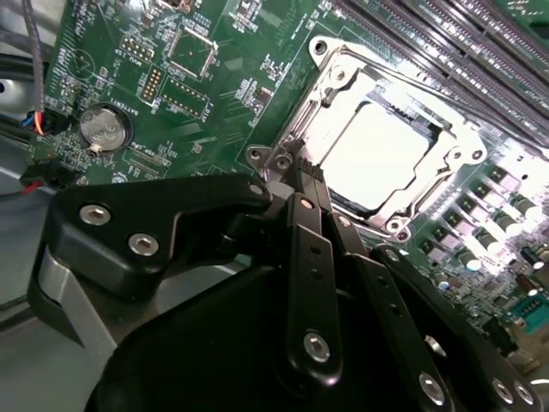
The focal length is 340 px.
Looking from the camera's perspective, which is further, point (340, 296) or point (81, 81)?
point (81, 81)

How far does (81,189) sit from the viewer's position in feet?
0.258

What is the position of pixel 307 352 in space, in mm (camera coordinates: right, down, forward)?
(6, 28, 63)

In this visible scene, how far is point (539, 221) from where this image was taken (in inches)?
7.34

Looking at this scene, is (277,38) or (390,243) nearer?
(277,38)

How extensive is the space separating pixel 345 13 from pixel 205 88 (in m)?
0.066

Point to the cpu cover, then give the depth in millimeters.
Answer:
(434,176), 167 millimeters

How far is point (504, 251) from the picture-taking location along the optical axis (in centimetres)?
19.5

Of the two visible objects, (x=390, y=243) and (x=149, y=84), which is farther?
(x=390, y=243)

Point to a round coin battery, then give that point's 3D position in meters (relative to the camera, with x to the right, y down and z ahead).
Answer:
(105,127), at (-0.076, -0.034, 0.152)

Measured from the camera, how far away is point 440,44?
0.456 feet

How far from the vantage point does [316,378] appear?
60mm

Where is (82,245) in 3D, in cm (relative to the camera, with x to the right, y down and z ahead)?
(-3.8, 0.9, 6.8)

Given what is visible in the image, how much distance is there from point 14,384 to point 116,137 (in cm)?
10.0

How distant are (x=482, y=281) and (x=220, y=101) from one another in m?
0.187

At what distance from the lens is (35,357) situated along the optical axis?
105 mm

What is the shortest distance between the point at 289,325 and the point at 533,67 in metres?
0.157

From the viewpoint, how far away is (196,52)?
14.3 centimetres

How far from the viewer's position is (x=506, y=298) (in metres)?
0.214
